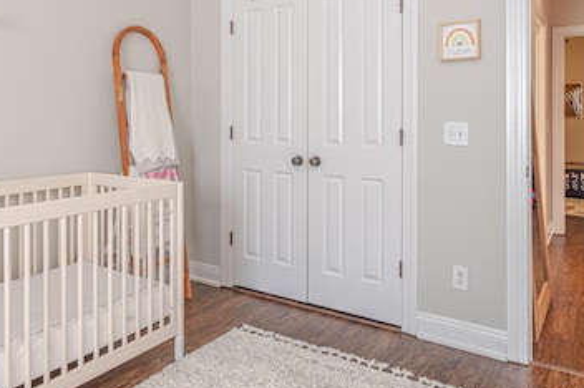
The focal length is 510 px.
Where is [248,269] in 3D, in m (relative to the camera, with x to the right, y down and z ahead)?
(-0.29, 0.47, 3.31)

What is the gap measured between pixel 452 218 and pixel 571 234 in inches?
122

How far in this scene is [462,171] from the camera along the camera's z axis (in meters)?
2.49

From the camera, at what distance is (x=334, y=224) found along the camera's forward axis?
2.94m

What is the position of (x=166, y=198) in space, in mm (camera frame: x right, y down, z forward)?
(-551, 12, 2215)

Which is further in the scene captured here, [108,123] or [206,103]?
[206,103]

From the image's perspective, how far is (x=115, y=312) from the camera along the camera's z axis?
6.80 feet

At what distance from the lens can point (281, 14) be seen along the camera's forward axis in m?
2.96

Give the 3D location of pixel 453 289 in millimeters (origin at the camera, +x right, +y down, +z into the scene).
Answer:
(784, 454, 2593)

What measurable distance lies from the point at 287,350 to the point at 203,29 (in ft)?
6.83

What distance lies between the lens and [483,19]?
2330 millimetres

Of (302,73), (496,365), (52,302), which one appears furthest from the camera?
(302,73)

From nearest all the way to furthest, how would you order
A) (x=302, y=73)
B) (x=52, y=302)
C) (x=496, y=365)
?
(x=52, y=302)
(x=496, y=365)
(x=302, y=73)

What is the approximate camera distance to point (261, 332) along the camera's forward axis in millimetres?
2691

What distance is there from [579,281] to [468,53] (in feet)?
6.80

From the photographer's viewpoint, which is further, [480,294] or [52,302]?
[480,294]

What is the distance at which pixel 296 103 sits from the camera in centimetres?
297

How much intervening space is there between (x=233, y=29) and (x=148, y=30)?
532 mm

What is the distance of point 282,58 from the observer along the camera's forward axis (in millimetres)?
2987

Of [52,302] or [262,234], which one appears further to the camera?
[262,234]

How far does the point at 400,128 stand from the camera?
8.65ft

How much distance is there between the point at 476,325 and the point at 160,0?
2559 mm

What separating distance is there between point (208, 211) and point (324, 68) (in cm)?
127
